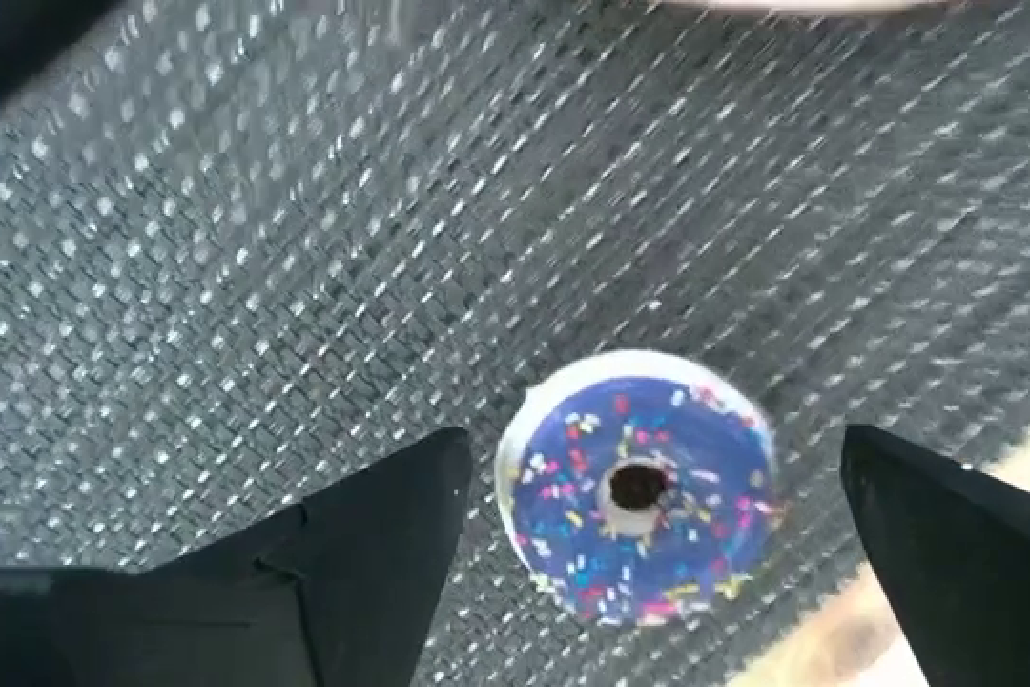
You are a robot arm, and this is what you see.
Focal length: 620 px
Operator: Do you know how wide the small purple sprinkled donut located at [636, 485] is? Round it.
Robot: A grasp on the small purple sprinkled donut located at [636, 485] requires a jaw opening of about 0.05 m.
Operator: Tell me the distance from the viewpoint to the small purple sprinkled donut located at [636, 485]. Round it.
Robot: Looking through the camera, the small purple sprinkled donut located at [636, 485] is about 0.11 m away.
